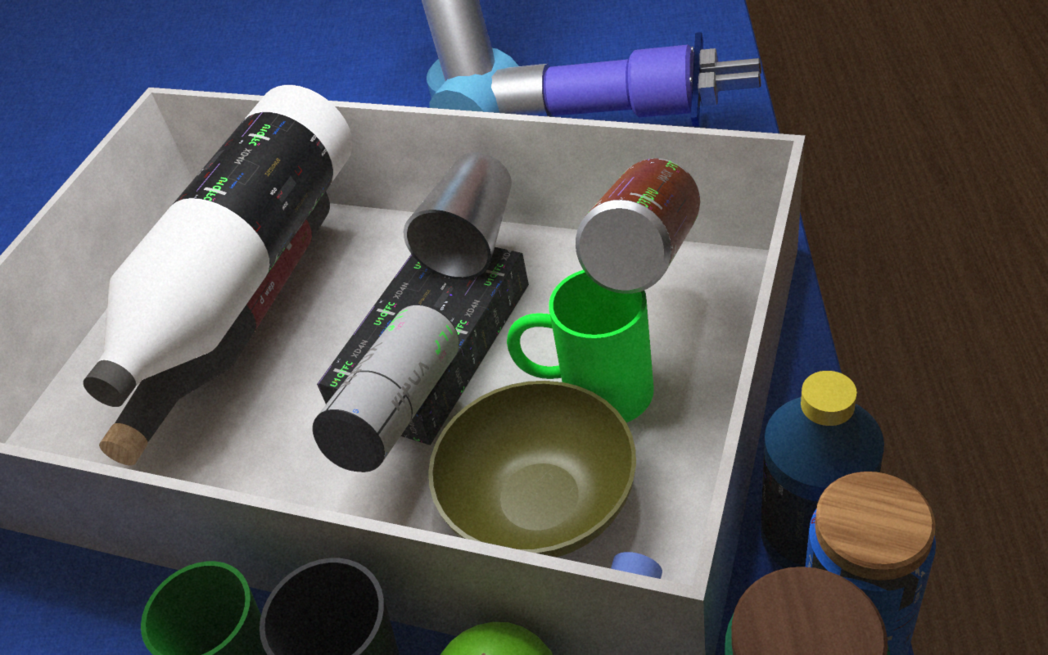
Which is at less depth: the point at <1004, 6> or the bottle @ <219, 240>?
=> The bottle @ <219, 240>
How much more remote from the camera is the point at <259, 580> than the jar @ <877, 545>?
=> 181 millimeters
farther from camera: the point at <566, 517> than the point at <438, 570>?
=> Yes
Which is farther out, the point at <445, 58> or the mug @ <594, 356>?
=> The point at <445, 58>
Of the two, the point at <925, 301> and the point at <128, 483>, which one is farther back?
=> The point at <925, 301>
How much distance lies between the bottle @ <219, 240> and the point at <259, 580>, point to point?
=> 244 millimeters
